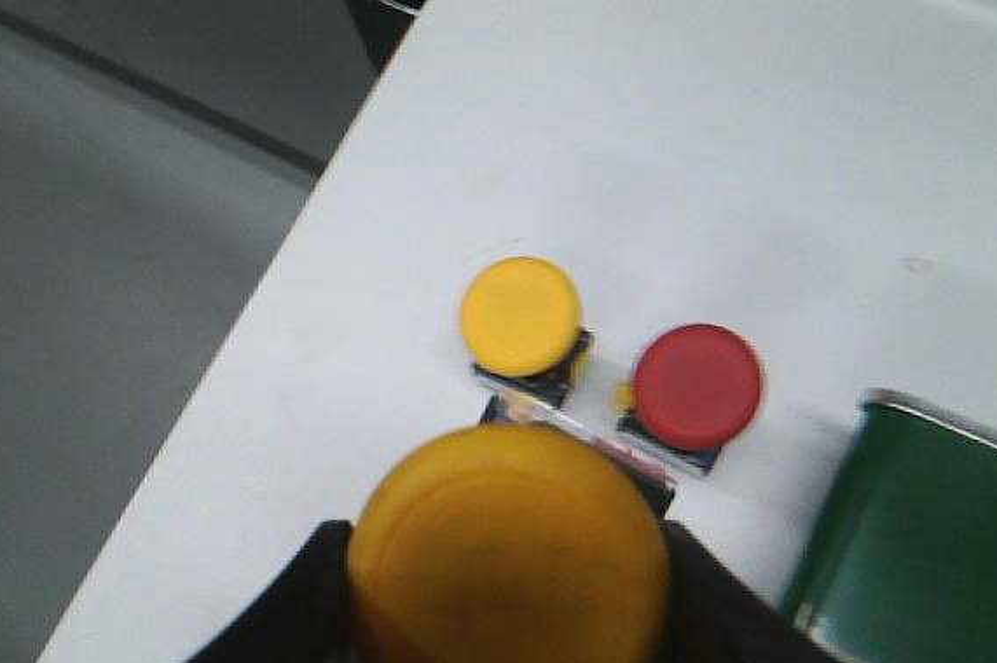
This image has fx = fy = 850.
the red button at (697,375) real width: 0.036 m
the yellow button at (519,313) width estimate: 0.037 m
